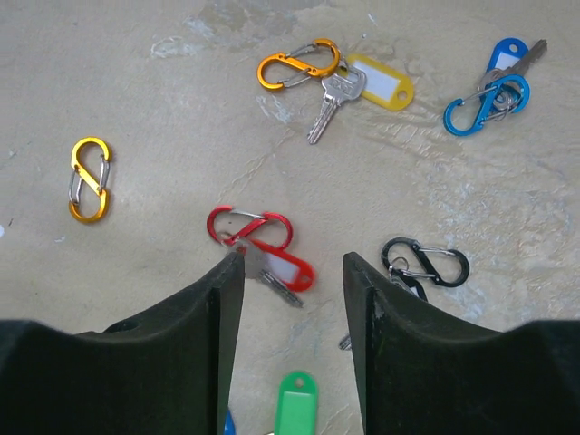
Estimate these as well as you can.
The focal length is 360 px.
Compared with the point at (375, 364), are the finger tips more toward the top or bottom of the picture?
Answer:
top
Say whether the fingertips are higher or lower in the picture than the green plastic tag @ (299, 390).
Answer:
higher
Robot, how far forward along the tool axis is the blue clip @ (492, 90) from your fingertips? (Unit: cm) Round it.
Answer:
approximately 11 cm
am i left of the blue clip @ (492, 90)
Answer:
yes
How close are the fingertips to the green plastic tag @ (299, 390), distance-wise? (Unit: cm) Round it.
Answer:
approximately 10 cm
